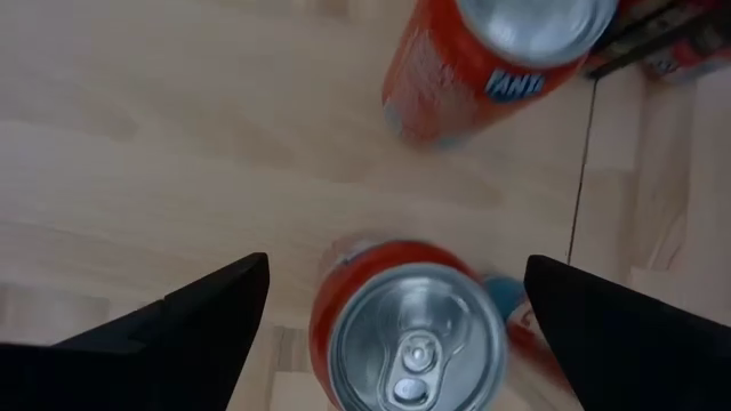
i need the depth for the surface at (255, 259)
Close to 3.9 in.
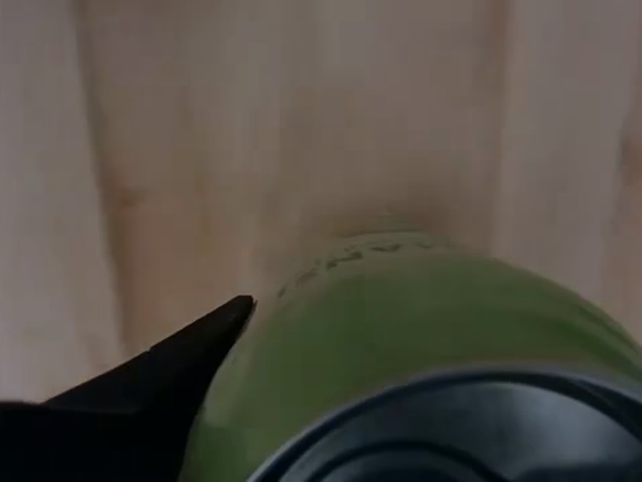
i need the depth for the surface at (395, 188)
Close to 6.0 in.
